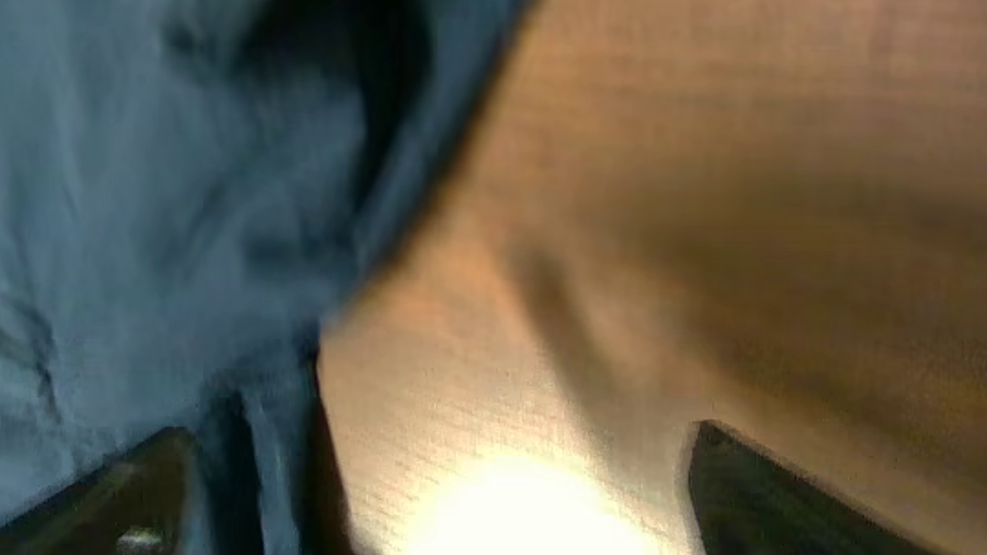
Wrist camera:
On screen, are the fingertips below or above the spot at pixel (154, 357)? below
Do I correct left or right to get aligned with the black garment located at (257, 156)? left
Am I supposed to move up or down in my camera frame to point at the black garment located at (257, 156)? up
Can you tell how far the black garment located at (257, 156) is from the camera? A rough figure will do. 195 mm
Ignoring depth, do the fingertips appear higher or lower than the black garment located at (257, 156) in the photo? lower
